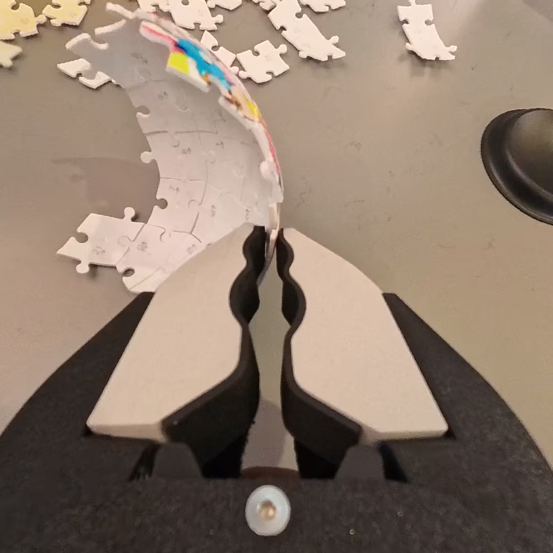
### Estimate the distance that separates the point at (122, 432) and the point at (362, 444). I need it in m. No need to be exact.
0.04 meters

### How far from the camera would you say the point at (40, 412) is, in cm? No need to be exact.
It's roughly 7 centimeters from the lens.

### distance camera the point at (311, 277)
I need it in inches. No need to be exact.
It's 4 inches away.

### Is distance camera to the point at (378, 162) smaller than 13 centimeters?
nope

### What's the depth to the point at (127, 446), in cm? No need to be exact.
Maybe 6 centimeters.

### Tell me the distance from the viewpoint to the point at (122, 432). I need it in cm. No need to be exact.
Somewhere near 6 centimeters.

